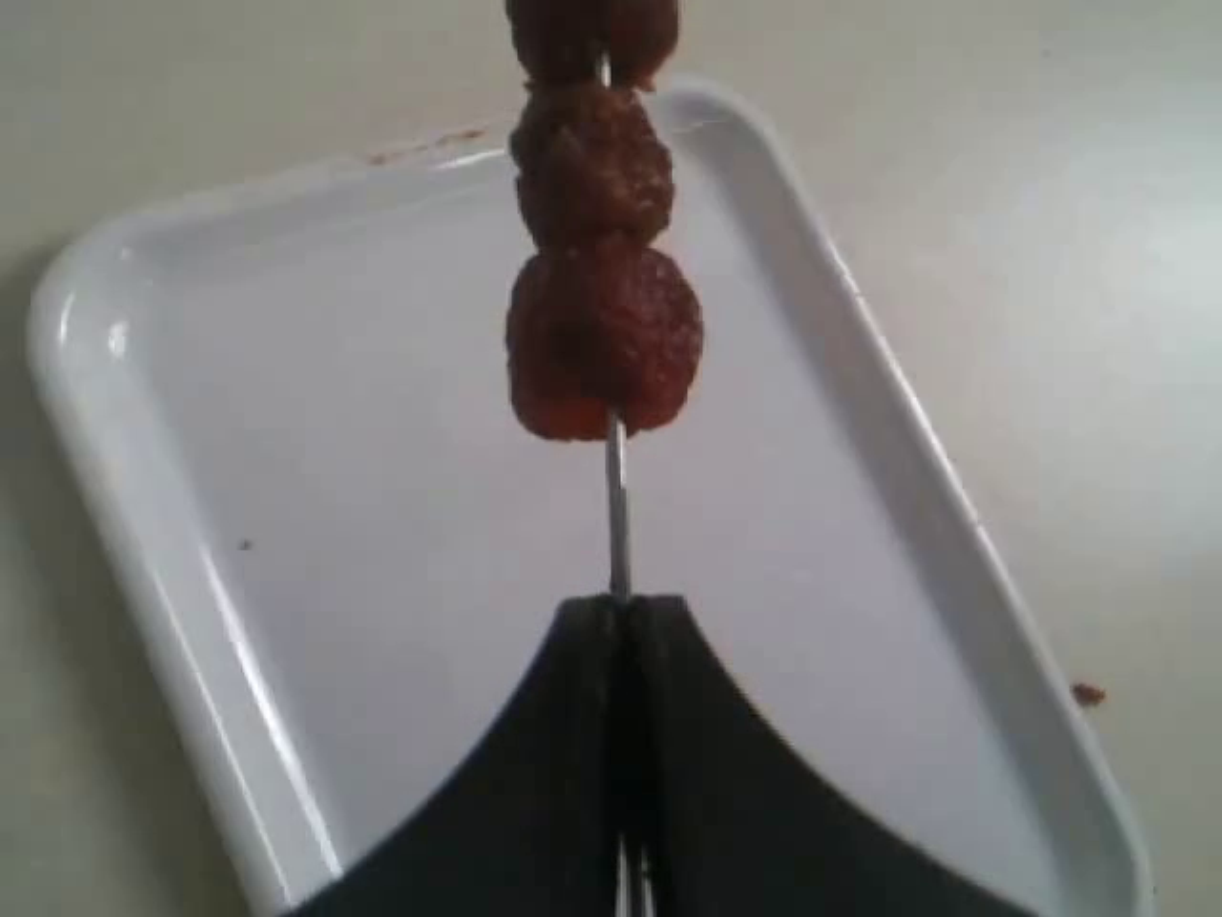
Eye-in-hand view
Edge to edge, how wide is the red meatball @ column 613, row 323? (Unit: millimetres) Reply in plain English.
I'd put it at 23 mm.
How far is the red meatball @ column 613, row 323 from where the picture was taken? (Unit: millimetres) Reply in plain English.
Roughly 107 mm from the viewpoint.
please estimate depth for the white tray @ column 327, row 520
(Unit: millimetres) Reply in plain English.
Estimated at 206 mm.
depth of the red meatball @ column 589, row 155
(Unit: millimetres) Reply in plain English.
It's 108 mm away.
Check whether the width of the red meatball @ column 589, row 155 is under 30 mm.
yes
